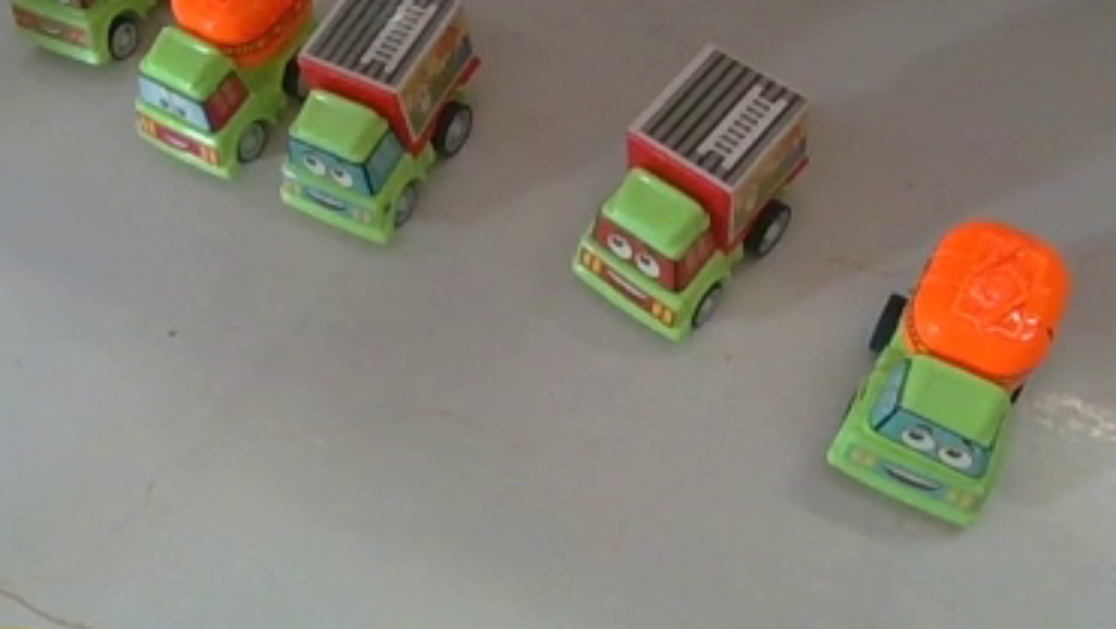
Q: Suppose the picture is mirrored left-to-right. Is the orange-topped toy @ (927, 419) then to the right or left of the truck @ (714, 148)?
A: Left.
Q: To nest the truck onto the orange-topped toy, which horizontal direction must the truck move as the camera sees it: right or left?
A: Right.
